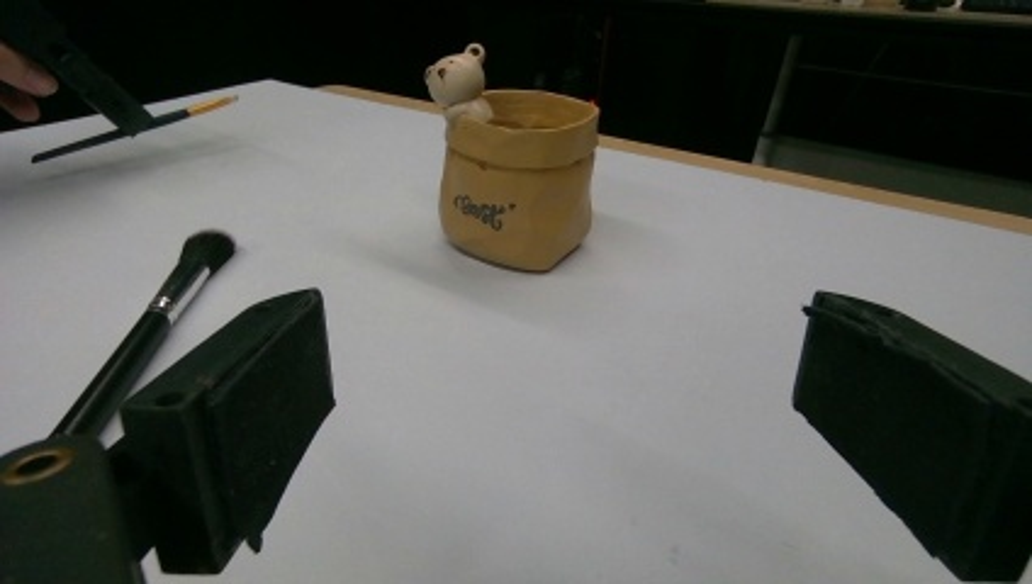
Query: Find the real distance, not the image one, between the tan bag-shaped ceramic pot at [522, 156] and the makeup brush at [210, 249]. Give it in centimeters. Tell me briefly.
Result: Around 17.2 cm.
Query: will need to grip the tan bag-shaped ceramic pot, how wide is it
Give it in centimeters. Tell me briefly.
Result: Best guess: 7.5 cm.
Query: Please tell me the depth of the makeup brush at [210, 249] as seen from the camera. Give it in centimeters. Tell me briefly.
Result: 27.7 cm.
